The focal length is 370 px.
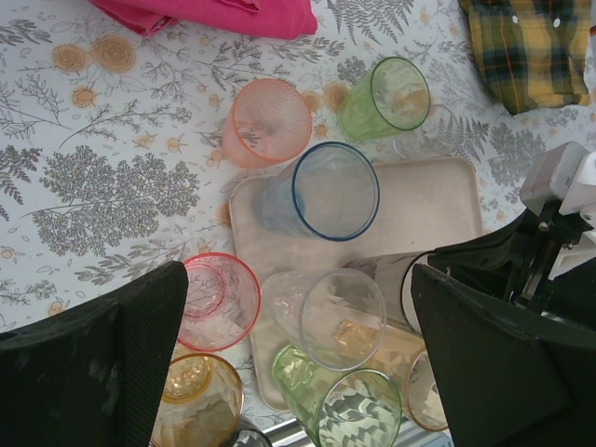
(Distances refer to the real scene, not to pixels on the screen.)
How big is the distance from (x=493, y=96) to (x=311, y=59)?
33.4cm

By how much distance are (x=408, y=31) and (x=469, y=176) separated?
234 millimetres

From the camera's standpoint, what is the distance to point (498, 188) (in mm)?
588

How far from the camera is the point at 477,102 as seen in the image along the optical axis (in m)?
0.579

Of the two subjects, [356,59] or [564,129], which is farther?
[564,129]

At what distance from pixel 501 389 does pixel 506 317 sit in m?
0.017

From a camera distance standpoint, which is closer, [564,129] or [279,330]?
[279,330]

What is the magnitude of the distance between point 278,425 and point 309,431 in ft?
0.472

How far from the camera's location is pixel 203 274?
39.1 cm

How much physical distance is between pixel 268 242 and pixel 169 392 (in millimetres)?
187

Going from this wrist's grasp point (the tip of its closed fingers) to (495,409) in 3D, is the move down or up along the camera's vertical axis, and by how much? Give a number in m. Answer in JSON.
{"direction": "down", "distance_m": 0.025}

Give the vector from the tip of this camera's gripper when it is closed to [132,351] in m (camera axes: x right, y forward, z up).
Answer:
(-0.046, -0.048, -0.017)

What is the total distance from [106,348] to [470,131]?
60.6cm

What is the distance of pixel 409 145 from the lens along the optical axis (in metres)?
0.514

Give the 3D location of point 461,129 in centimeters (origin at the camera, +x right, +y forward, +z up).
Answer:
(25.9, 56.1, 14.6)

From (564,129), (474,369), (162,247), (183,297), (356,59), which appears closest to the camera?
(474,369)

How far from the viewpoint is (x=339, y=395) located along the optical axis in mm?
297

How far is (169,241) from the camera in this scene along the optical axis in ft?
1.249

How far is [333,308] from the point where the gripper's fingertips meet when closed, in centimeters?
19.0

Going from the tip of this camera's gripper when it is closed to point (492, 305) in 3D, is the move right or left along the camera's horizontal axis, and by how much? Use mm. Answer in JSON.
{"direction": "right", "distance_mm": 52}

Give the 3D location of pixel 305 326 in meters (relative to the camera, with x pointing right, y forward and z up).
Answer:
(0.009, 0.288, -0.081)

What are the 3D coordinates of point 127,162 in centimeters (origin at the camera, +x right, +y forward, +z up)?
(-17.0, 36.9, 6.3)

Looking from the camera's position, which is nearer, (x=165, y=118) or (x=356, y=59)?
(x=165, y=118)

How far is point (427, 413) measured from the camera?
0.323 m

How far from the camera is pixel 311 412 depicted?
0.296m

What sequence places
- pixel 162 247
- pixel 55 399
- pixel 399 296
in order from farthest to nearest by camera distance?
pixel 162 247
pixel 399 296
pixel 55 399

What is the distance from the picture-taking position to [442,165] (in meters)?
0.536
